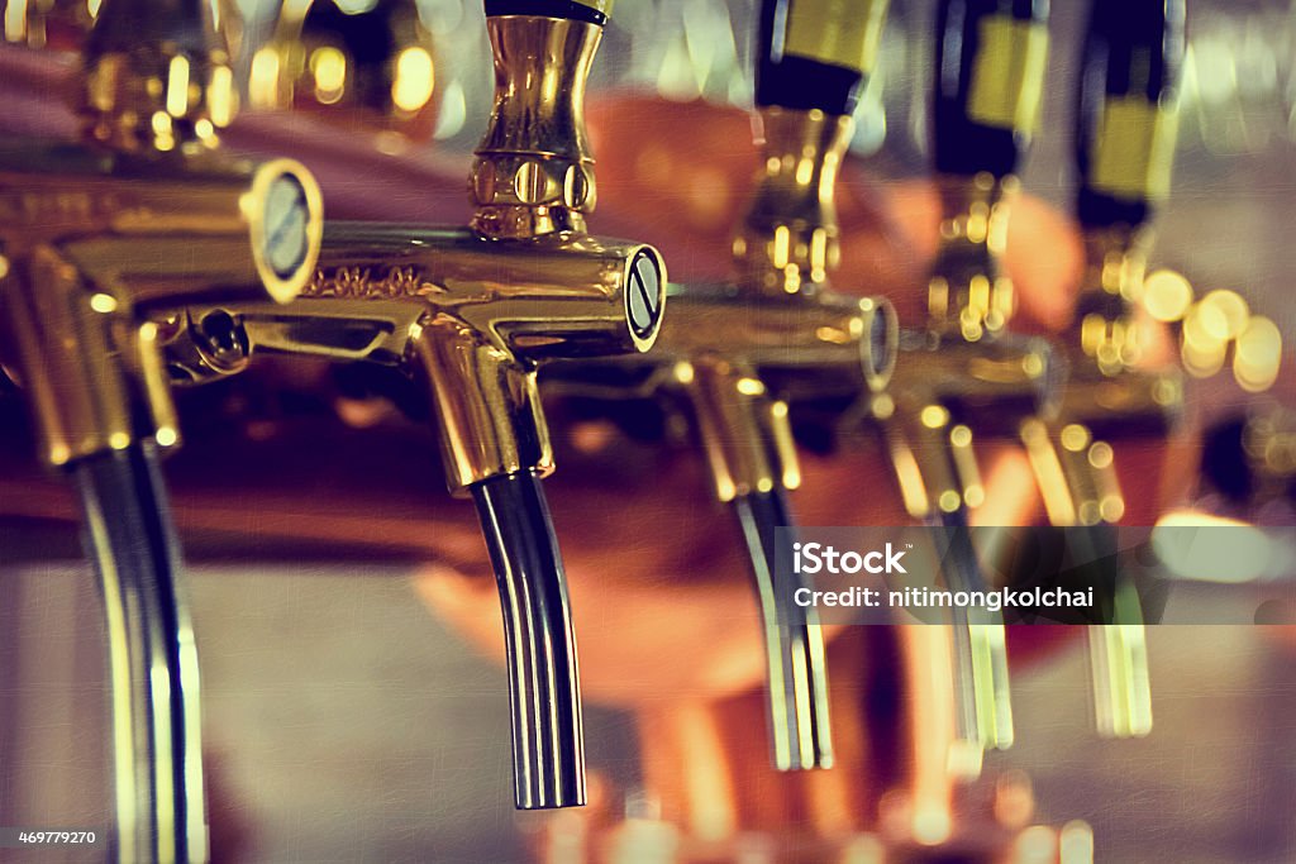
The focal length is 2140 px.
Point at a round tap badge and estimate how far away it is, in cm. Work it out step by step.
Location: (286, 225)
Edge pixels: (286, 173), (286, 278)
Size in the image = 278 - 173 = 105 px
True size ≈ 1.9 cm
Distance from the camera = focal length * true size / size in the image = 2140 * 1.9 / 105 = 38.7 cm
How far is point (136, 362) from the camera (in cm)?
38.9
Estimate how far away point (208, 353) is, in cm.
41.6
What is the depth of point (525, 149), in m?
0.433
